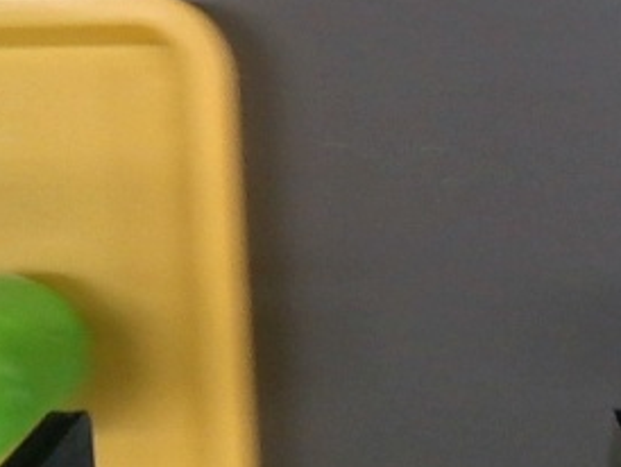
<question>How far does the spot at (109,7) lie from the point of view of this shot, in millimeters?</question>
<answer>It's roughly 354 mm from the lens.</answer>
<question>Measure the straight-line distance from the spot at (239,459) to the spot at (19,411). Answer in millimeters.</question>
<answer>About 97 mm.</answer>
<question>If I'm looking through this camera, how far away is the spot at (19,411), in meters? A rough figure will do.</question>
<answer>The spot at (19,411) sits about 0.36 m away.</answer>
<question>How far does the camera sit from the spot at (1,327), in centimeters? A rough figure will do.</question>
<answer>I'd say 36 cm.</answer>
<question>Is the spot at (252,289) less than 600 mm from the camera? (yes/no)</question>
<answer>yes</answer>
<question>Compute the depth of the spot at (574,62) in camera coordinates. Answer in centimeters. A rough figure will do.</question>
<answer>36 cm from the camera.</answer>
